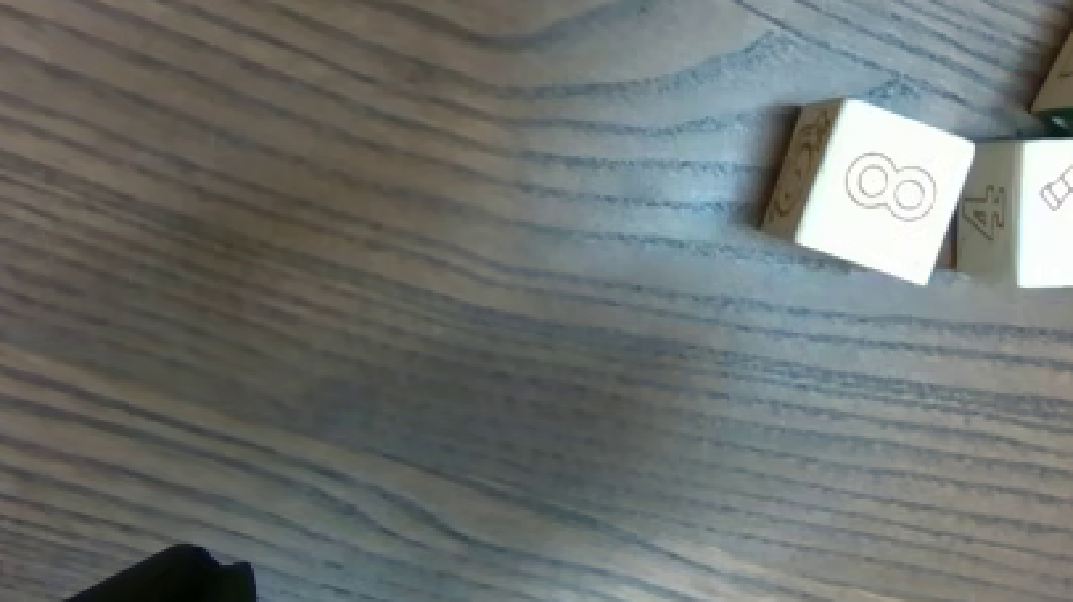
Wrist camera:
The whitish football cube at column 876, row 165 is at a depth of 0.170 meters.
The whitish football cube at column 876, row 165 measures 0.036 meters across.
